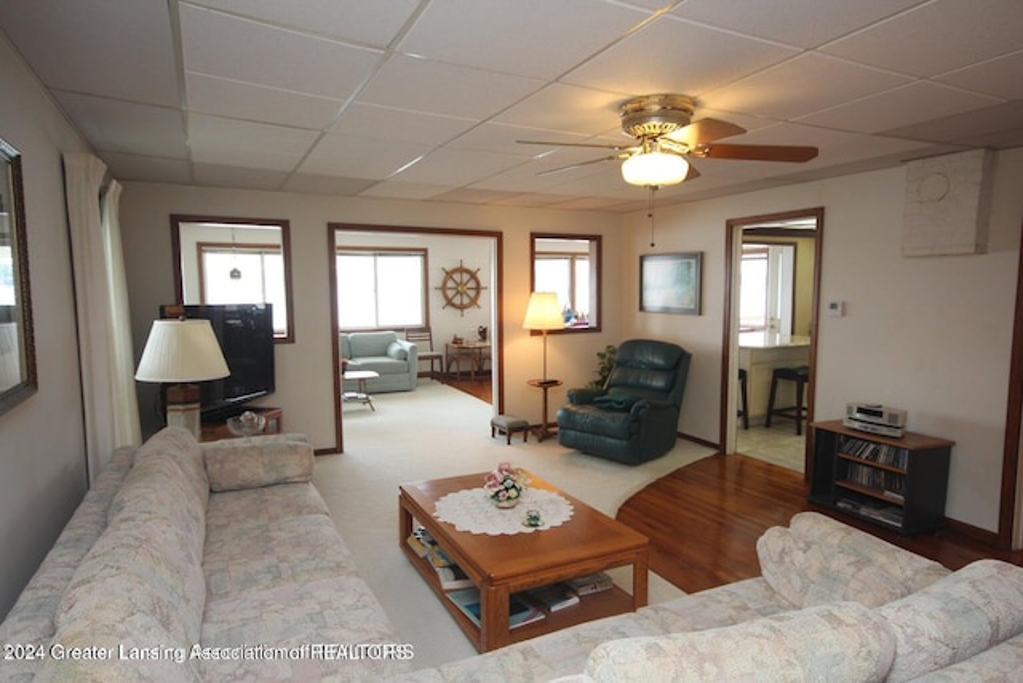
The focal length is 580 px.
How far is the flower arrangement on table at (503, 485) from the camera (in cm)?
288.3
